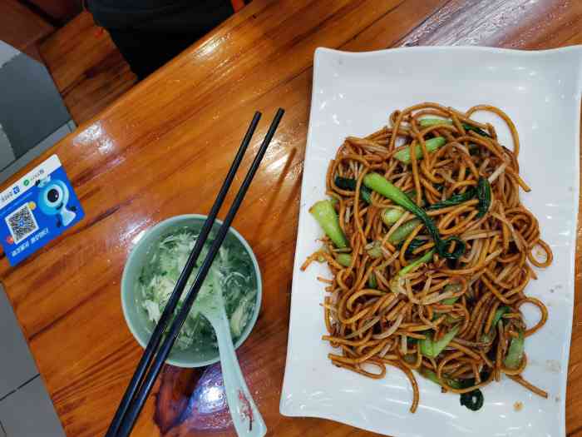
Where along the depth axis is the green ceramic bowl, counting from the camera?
37 centimeters

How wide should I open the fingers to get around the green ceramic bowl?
10 centimeters

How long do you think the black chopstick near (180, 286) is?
24 centimeters

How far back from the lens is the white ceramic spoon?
34 centimeters

